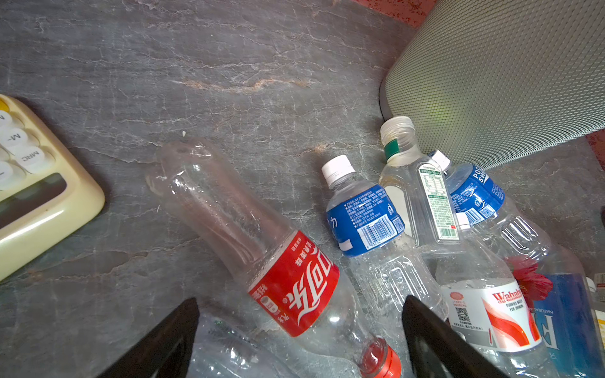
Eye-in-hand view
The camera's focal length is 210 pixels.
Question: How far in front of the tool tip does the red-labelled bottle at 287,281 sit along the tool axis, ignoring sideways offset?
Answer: 4.3cm.

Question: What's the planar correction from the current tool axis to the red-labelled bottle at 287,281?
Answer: 0.7cm to the left; 3.2cm down.

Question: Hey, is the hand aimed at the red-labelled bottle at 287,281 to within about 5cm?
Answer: Yes.

